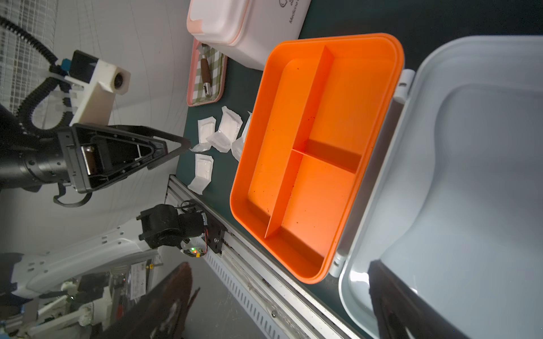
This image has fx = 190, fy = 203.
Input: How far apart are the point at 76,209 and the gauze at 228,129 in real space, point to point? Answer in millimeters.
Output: ~547mm
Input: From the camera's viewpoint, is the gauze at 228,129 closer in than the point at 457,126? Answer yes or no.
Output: No
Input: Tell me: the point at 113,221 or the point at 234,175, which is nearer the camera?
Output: The point at 234,175
